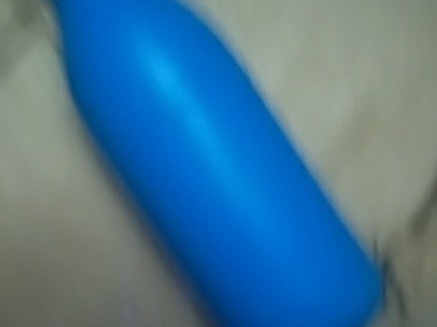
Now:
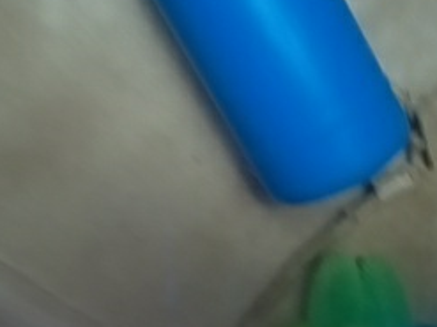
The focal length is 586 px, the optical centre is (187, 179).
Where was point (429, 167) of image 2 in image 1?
[404, 313]
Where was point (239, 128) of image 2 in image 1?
[208, 296]
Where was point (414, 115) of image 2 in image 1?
[385, 263]
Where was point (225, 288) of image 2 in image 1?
out of view
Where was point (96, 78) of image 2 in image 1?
[52, 242]
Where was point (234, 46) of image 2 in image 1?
[197, 216]
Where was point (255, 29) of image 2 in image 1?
[218, 198]
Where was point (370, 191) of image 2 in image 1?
out of view
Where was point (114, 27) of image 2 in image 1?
[69, 188]
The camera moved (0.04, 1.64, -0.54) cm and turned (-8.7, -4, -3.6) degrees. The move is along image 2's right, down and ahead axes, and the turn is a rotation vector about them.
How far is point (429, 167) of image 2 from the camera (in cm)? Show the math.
Match in image 1: (404, 313)
Lens distortion: small
With the camera's turn undone = (404, 313) rotated by (8.7, 4, 3.6) degrees = (440, 239)
Shift in y = 239 - 167 = 72 px
Pixels from centre = 239 - 179 = 60 px
Depth = (focal length * move down - pixels from centre * move ahead) / shift = (586 * 1.64 - 60 * (-0.54)) / 72 = (961.04 - (-32.4)) / 72 = 993.44 / 72 = 13.8 cm
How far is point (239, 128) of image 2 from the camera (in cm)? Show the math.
Match in image 1: (208, 296)
Lens distortion: small
With the camera's turn undone = (208, 296) rotated by (8.7, 4, 3.6) degrees = (244, 208)
Shift in y = 208 - 128 = 80 px
Pixels from centre = 208 - 179 = 29 px
Depth = (focal length * move down - pixels from centre * move ahead) / shift = (586 * 1.64 - 29 * (-0.54)) / 80 = (961.04 - (-15.66)) / 80 = 976.7 / 80 = 12.2 cm
